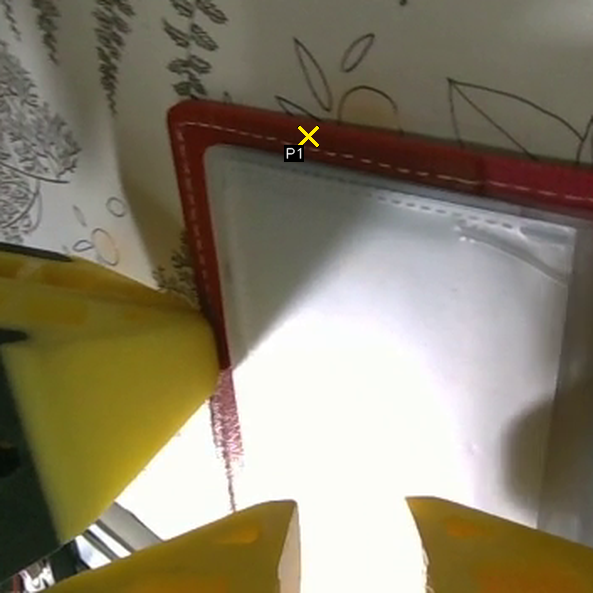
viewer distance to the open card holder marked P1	9.5 cm
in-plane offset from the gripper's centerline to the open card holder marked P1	left by 0.6 cm, up by 5.0 cm
